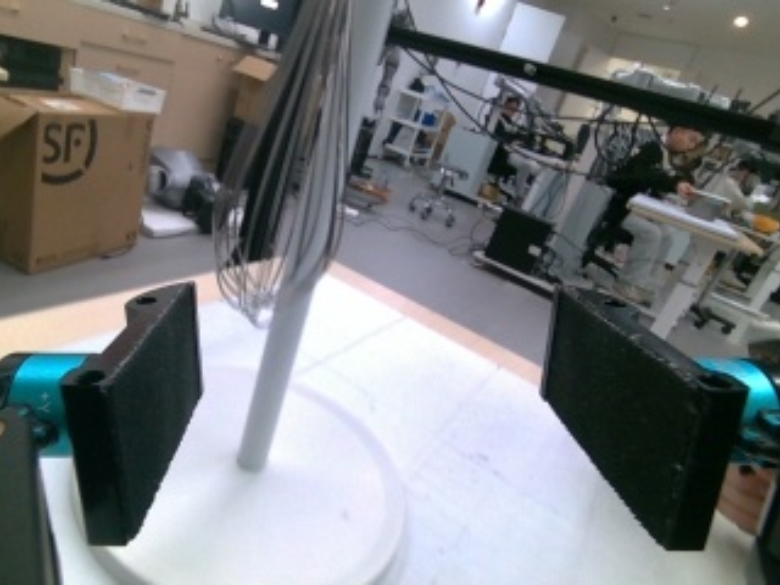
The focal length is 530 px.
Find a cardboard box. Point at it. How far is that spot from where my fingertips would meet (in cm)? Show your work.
Where the fingertips would meet: at (367, 327), depth ~ 11.4 cm
Cardboard box: at (57, 147), depth ~ 161.1 cm
Ahead = object depth - fingertip depth = 161.1 - 11.4 = 149.7 cm
Right of the fingertips ~ -82.0 cm
Down from the fingertips ~ -45.2 cm
Distance = sqrt(ahead**2 + right**2 + down**2) = sqrt(149.7**2 + (-82.0)**2 + (-45.2)**2) = 176.6 cm
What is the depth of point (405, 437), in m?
0.431
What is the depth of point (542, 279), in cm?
324.4
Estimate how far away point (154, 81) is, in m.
2.824
